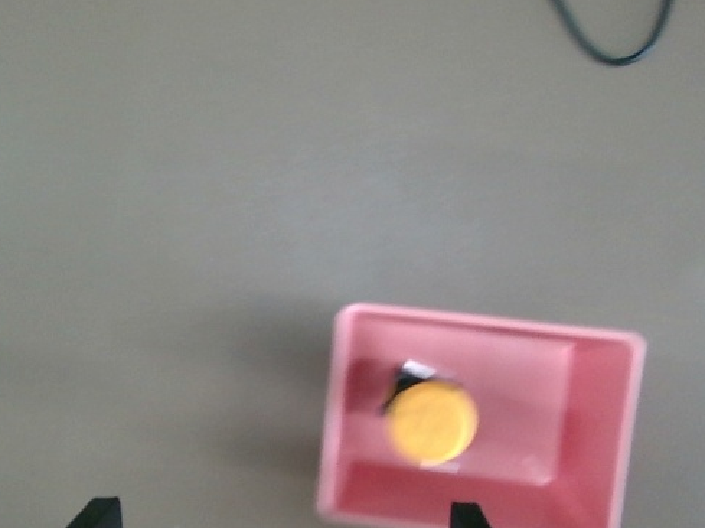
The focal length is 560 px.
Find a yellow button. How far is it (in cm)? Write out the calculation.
Position in the image: (434, 414)
Edge pixels: (390, 436), (475, 407)
Apparent span = √((475 − 390)² + (436 − 407)²) = 90 px
Physical span ≈ 4.2 cm
Distance = focal length × physical span / apparent span = 560 × 4.2 / 90 = 26.1 cm
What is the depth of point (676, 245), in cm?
32.7
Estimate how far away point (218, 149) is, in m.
0.347
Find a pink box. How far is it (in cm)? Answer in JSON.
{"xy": [544, 468], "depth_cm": 34.1}
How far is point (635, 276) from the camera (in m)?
0.330
